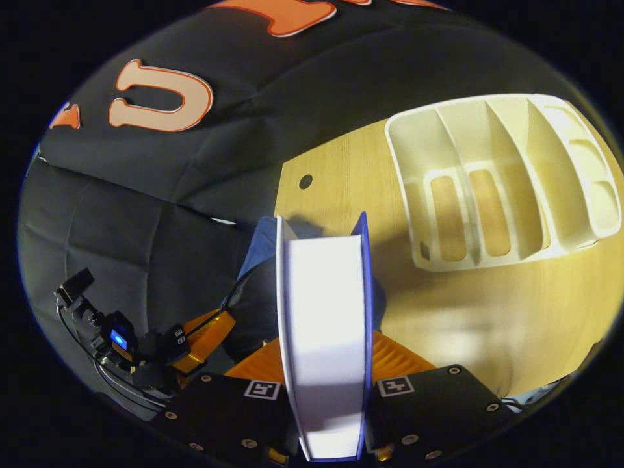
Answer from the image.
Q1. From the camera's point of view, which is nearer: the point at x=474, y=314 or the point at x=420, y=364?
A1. the point at x=420, y=364

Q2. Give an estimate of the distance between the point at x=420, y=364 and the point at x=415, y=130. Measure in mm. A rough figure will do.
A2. 333 mm

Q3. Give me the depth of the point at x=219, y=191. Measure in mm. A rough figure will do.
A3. 672 mm

